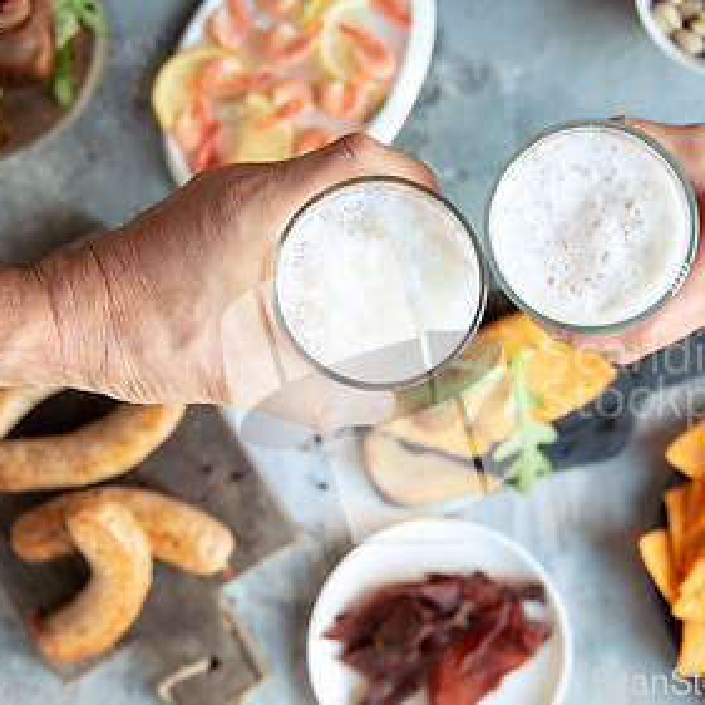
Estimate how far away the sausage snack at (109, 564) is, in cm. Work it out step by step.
Edges: (112, 500), (70, 661)
Physical size ≈ 11.1 cm
Size in pixels = √((112 − 70)² + (661 − 500)²) = 166 px
Focal length ≈ 1520 px
Depth = focal length × physical size / size in pixels = 1520 × 11.1 / 166 = 101.6 cm
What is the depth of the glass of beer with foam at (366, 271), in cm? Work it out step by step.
Edges: (271, 286), (487, 286)
Physical size ≈ 11.1 cm
Size in pixels = 487 − 271 = 216 px
Depth = focal length × physical size / size in pixels = 1520 × 11.1 / 216 = 78.1 cm
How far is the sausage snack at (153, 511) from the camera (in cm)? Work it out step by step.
Edges: (11, 526), (235, 542)
Physical size ≈ 15.2 cm
Size in pixels = √((235 − 11)² + (542 − 526)²) = 225 px
Depth = focal length × physical size / size in pixels = 1520 × 15.2 / 225 = 102.7 cm
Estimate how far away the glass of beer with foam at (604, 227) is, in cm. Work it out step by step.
Edges: (483, 227), (698, 227)
Physical size ≈ 11.2 cm
Size in pixels = 698 − 483 = 215 px
Depth = focal length × physical size / size in pixels = 1520 × 11.2 / 215 = 79.2 cm
